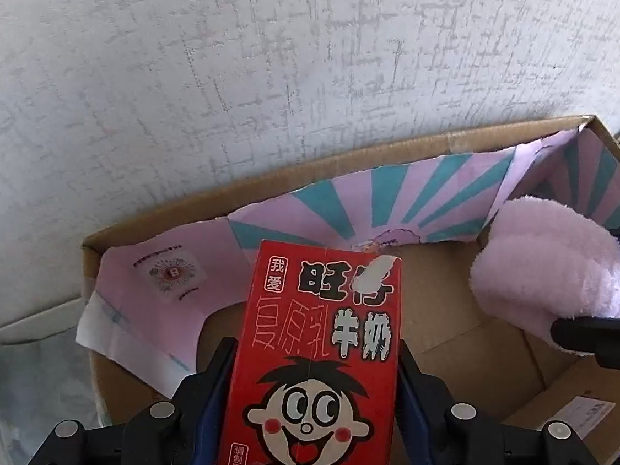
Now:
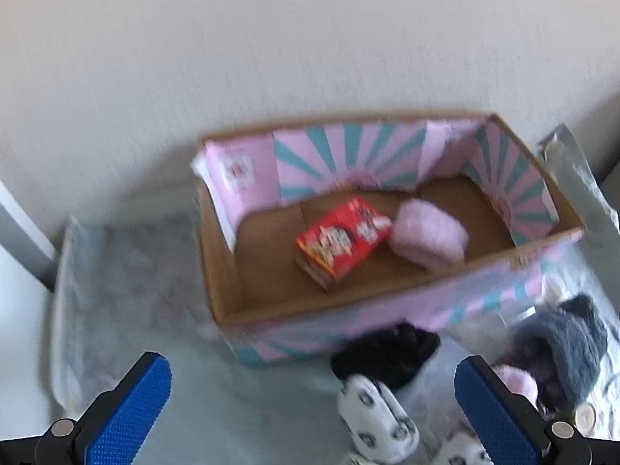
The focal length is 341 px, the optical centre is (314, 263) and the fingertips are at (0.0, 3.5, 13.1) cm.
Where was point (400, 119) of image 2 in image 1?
[475, 144]
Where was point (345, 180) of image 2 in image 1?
[369, 243]
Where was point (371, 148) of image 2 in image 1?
[418, 194]
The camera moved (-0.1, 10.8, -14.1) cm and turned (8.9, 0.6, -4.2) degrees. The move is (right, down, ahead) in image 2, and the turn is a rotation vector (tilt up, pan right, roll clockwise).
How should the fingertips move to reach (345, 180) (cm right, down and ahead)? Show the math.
Same point in image 1: (369, 243)
Lens distortion: small
With the camera's turn undone = (369, 243) rotated by (-8.9, -0.6, 4.2) degrees = (365, 300)
Parallax in y = 300 - 180 = 120 px
Pixels from centre = 300 - 263 = 37 px
Depth = (focal length * move down - pixels from centre * move ahead) / parallax = (341 * 10.8 - 37 * (-14.1)) / 120 = (3682.8 - (-521.7)) / 120 = 4204.5 / 120 = 35.0 cm
Right of the camera: about 3.3 cm
Down from the camera: about -8.8 cm
From the fingertips = (right, down, depth) - fingertips = (3.3, -8.8, 35.0) - (0.0, 3.5, 13.1) = (3.3, -12.3, 21.9) cm
Would closing now pinch that exact spot? no
